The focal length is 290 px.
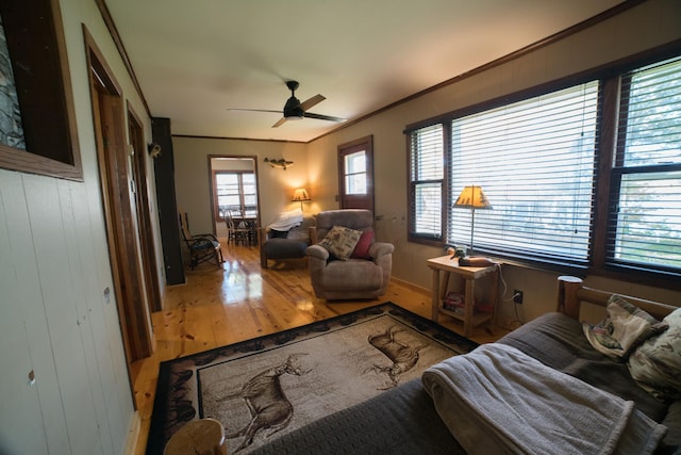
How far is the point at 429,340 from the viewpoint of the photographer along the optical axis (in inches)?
95.5

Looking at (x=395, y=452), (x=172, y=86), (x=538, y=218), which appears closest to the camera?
(x=395, y=452)

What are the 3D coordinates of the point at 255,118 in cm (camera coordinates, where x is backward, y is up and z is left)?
(-427, 161, 126)

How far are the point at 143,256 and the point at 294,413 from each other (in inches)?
90.9

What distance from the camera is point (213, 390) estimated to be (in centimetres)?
186

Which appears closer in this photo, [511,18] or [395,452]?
[395,452]

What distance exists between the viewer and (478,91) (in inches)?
109

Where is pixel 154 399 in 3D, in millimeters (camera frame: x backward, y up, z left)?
(-1809, -1080, 1170)

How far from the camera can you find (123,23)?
6.28 ft

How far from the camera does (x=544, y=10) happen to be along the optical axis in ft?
6.18

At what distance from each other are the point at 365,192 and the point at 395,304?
6.36 feet

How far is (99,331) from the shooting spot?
1.25 metres

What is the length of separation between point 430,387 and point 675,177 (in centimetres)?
208

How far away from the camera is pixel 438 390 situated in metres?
0.97

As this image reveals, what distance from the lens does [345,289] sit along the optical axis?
3193mm

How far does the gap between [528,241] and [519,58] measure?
1.57 metres

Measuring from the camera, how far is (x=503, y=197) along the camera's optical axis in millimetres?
2693

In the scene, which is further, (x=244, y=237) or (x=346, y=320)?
(x=244, y=237)

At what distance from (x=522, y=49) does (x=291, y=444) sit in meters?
3.09

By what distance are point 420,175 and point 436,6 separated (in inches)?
74.7

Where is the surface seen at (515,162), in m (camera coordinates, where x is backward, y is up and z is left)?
(-2.57, 0.58, -1.57)

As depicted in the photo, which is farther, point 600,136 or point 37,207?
point 600,136

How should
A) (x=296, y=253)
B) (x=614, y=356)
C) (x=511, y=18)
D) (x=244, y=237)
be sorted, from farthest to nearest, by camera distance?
1. (x=244, y=237)
2. (x=296, y=253)
3. (x=511, y=18)
4. (x=614, y=356)
